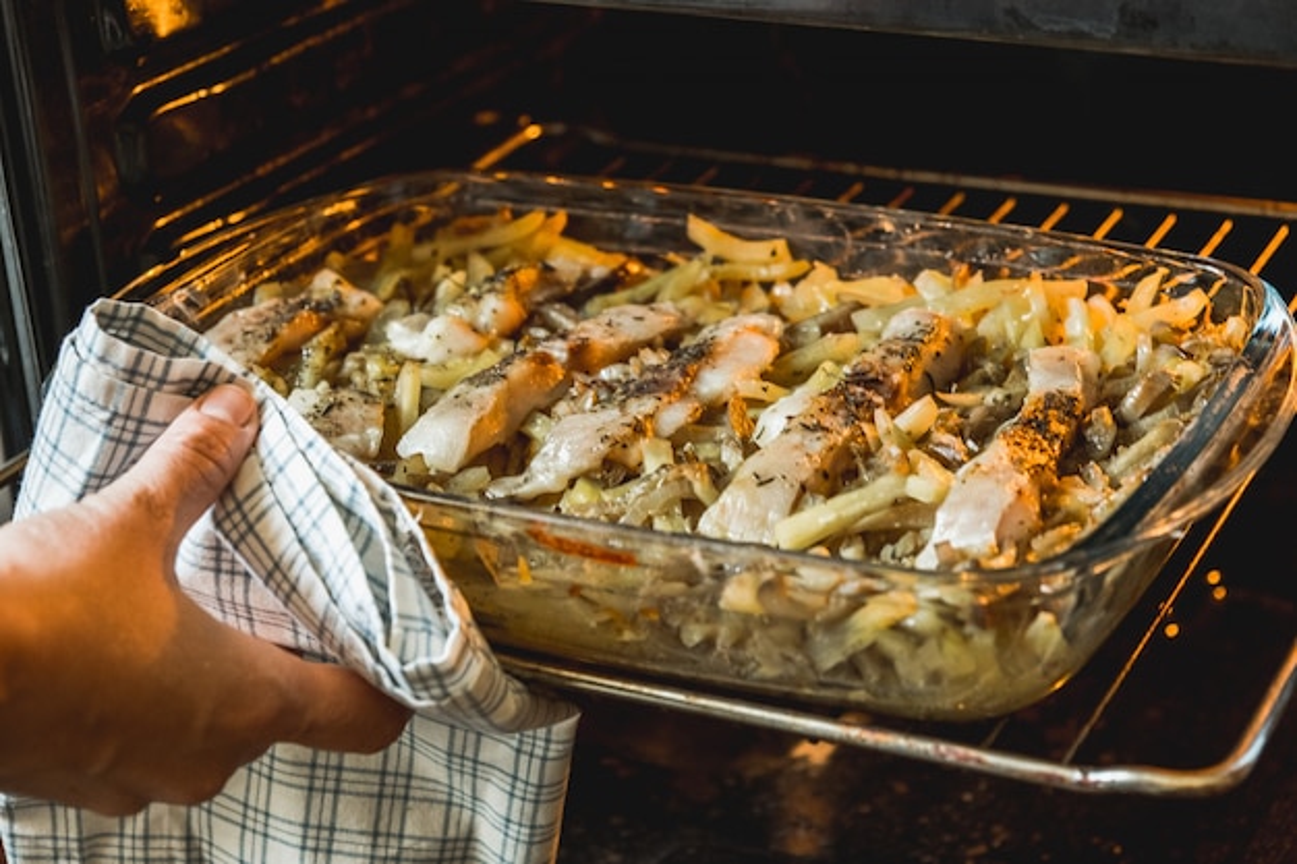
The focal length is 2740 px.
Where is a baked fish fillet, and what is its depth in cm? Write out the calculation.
Position in the image: (649, 405)
Edge pixels: (492, 496), (782, 324)
Apparent span = √((782 - 492)² + (496 - 324)²) = 337 px
Physical span ≈ 10.5 cm
Depth = focal length × physical span / apparent span = 2740 × 10.5 / 337 = 85.4 cm
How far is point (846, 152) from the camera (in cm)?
108.1
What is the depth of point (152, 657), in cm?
70.4
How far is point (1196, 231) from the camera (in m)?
1.041
